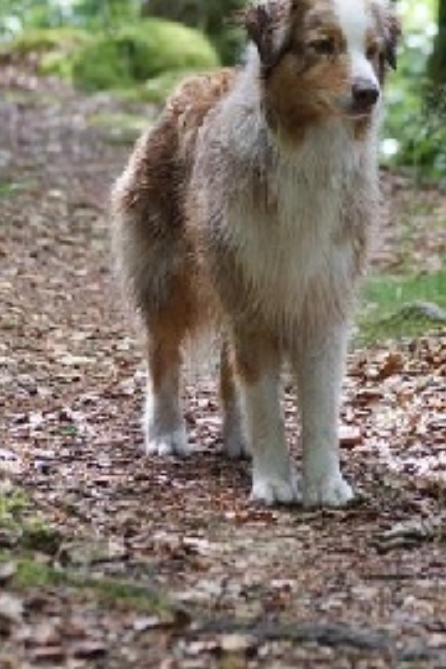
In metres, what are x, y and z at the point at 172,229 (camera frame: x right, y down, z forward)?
(-0.25, -0.53, 7.63)

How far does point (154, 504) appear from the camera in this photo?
645cm

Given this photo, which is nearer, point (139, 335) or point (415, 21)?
point (139, 335)

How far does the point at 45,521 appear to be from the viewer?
18.8 feet

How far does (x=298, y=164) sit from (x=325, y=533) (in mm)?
1580

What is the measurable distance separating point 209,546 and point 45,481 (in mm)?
889

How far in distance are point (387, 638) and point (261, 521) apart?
1.37m

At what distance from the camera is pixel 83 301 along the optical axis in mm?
10646

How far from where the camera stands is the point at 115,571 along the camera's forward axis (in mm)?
5341

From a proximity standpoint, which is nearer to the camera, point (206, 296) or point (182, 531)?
point (182, 531)

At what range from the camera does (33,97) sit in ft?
59.5

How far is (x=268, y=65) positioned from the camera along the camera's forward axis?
6395 millimetres

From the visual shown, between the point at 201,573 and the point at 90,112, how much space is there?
12.4 meters

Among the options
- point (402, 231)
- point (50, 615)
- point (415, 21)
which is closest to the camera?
point (50, 615)

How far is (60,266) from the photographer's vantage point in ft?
37.4

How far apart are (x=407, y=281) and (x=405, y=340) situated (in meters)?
1.37

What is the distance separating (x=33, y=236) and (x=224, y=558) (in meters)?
6.60

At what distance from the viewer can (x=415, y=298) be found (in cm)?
1016

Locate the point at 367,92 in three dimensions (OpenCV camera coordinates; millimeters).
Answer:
(591, -985, 6152)

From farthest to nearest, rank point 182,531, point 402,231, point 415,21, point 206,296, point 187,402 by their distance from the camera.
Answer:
point 415,21, point 402,231, point 187,402, point 206,296, point 182,531

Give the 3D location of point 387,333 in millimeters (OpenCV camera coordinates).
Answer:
(1042, -8, 9592)

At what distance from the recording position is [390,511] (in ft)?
21.3

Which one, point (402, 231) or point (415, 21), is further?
point (415, 21)
